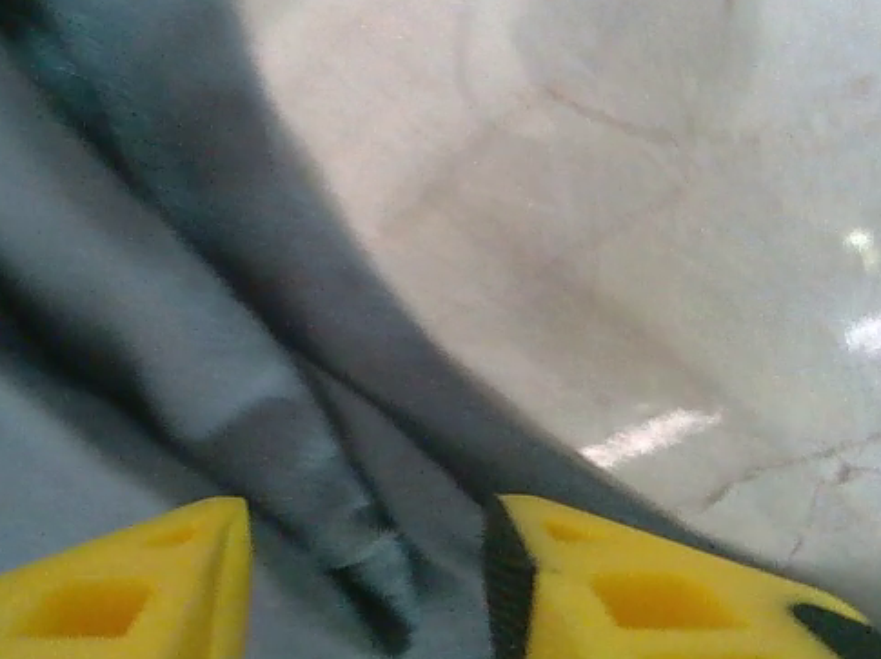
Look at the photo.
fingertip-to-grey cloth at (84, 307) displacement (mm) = left: 44 / up: 17 / forward: 29
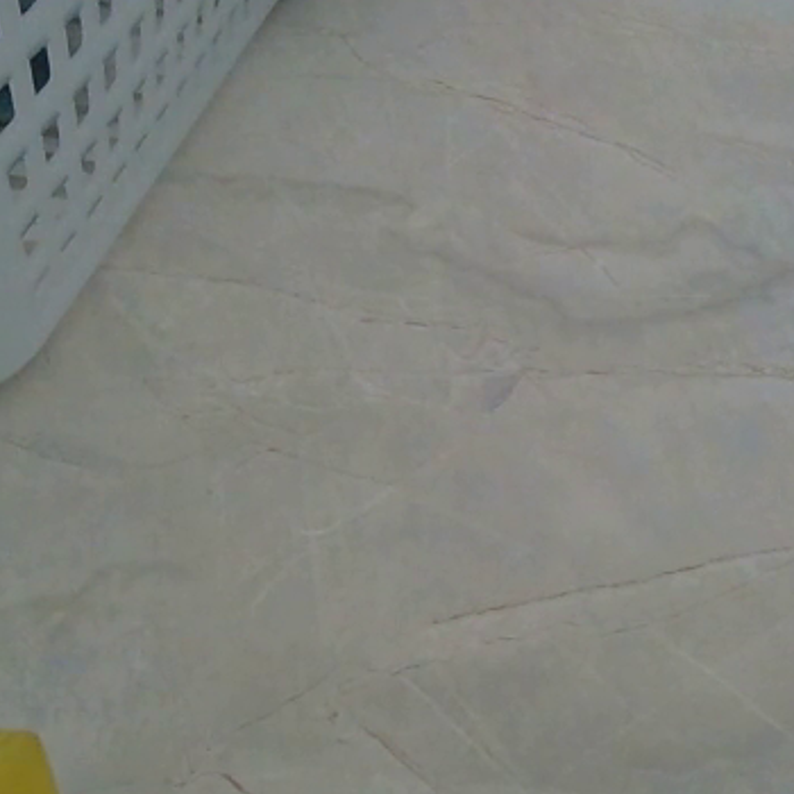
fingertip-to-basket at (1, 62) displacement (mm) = left: 69 / up: 66 / forward: 66
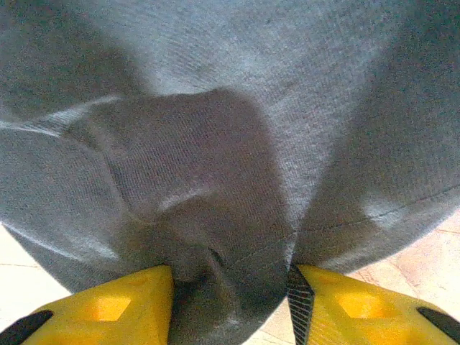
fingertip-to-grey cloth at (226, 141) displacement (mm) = left: 2 / up: 47 / forward: 3
